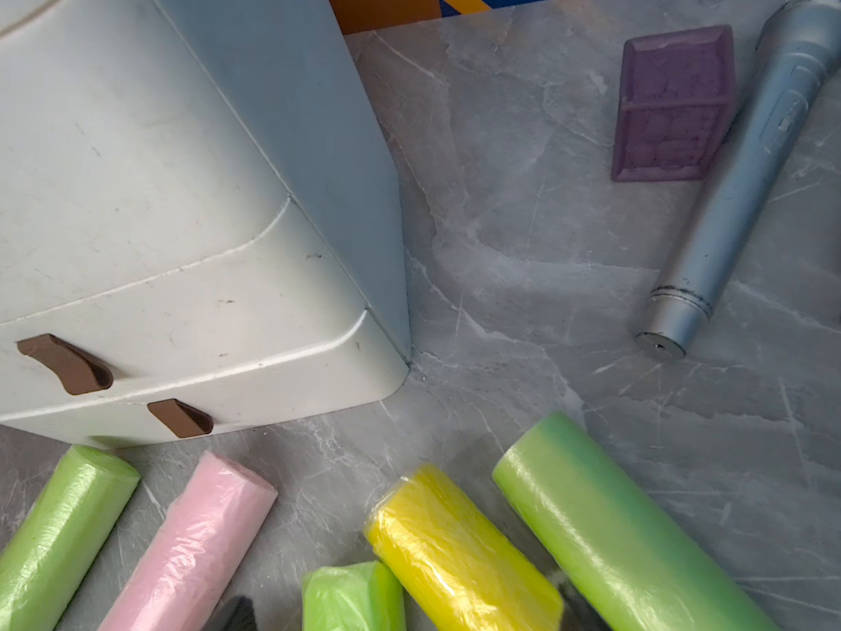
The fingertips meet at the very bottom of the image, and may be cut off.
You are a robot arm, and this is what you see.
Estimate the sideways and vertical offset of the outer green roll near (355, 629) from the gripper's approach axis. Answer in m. You'd move 0.023 meters left and 0.109 meters down.
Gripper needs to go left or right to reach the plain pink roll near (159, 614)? Left, judging by the image.
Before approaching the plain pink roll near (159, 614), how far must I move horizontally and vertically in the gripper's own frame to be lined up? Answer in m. Move the gripper 0.131 meters left and 0.135 meters down.
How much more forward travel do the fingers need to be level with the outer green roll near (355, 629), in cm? I'd say 7.4 centimeters.
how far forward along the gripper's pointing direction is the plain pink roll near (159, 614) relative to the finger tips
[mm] Approximately 98 millimeters.
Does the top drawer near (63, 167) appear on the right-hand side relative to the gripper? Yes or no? No.
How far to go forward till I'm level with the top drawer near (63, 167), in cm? 7.5 centimeters or so.
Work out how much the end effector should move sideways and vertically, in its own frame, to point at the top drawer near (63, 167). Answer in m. The sideways and vertical offset from the gripper's axis to the top drawer near (63, 167) is 0.097 meters left and 0.075 meters up.
